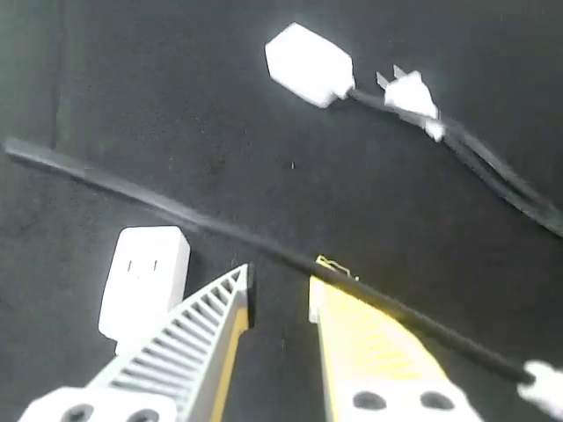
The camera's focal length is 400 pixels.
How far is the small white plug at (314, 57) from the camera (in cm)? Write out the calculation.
Actual size ≈ 3.9 cm
Edges: (293, 91), (326, 39)
Size in the image = √((326 - 293)² + (91 - 39)²) = 62 px
Distance from the camera = focal length × actual size / size in the image = 400 × 3.9 / 62 = 25.2 cm
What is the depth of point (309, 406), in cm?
16.6
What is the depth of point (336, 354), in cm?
8.6
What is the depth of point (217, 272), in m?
0.198
